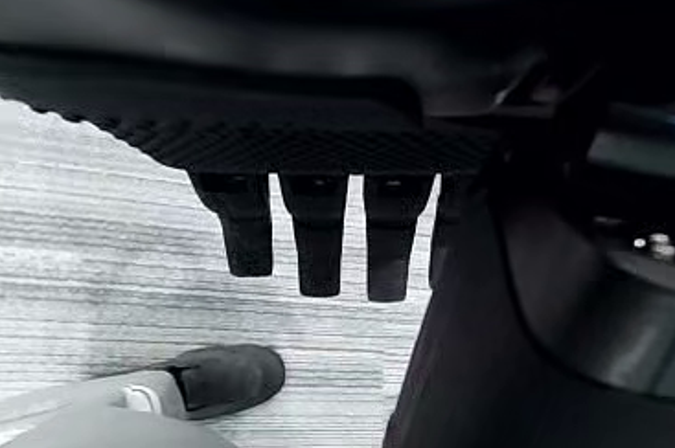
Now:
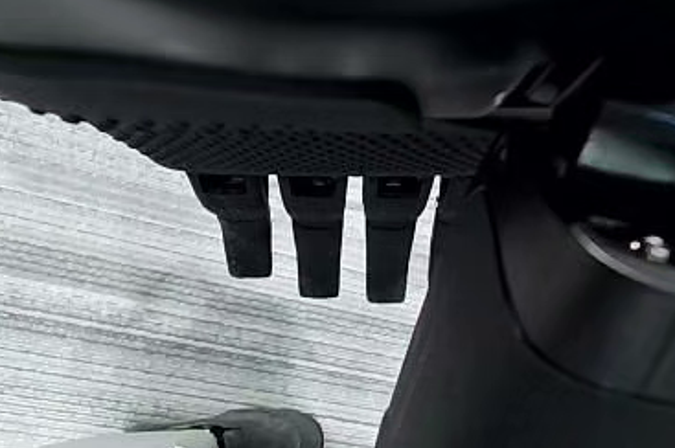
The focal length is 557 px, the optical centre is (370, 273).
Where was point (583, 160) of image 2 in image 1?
on the gripper
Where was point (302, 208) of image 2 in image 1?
on the gripper
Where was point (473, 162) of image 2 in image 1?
on the gripper
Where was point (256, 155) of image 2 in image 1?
on the gripper
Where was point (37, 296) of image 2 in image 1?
out of view
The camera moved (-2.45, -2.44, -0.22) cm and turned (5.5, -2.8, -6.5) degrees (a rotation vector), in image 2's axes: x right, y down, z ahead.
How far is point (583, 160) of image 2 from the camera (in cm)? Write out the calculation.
Match in image 1: it moves with the camera, so can't triangulate
Depth: about 5.2 cm
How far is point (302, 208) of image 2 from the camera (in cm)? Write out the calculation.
Match in image 1: it moves with the camera, so can't triangulate
Depth: about 15.4 cm
